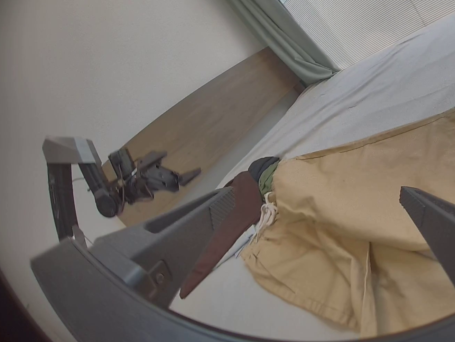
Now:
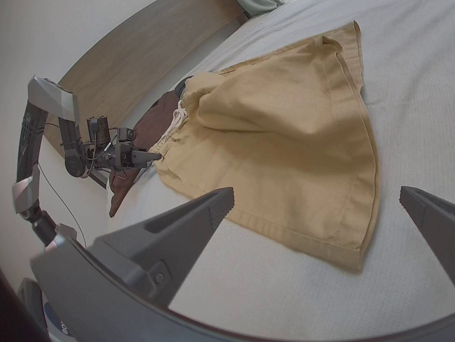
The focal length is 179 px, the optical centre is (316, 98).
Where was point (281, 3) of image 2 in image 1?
[337, 70]
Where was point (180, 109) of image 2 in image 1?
[268, 204]
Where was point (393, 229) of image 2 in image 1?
out of view
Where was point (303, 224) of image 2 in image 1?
out of view
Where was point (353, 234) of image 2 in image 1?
out of view
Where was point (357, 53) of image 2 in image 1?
out of view
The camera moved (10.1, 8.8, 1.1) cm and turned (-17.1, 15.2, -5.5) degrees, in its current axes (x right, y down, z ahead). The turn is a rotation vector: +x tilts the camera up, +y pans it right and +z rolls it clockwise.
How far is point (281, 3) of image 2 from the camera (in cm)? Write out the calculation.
Same point in image 1: (337, 70)
Lens distortion: too large to triangulate
Depth by eye ≈ 118.9 cm
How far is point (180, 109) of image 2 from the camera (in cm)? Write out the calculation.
Same point in image 1: (268, 204)
Lens distortion: too large to triangulate
Depth by eye ≈ 36.9 cm
